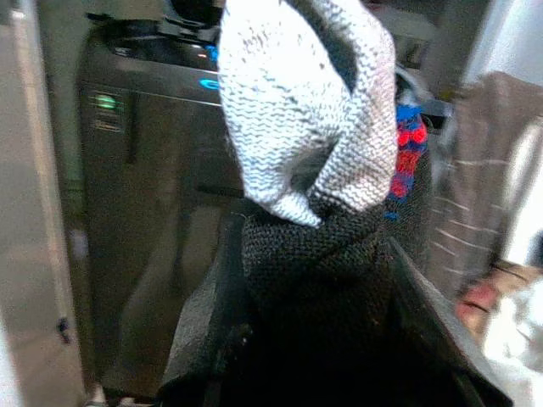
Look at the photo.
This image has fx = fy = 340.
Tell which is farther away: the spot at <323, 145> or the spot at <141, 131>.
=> The spot at <141, 131>
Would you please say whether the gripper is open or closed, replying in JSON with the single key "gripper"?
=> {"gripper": "closed"}
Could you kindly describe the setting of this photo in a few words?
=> An indoor laundry area
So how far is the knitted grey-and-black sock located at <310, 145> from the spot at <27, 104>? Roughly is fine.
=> 0.58 m
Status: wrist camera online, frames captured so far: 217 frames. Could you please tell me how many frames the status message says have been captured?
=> 217 frames
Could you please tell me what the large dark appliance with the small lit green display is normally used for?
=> It looks like a washing machine, which is normally used for washing clothes.
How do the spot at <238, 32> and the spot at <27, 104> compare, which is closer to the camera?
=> The spot at <238, 32>
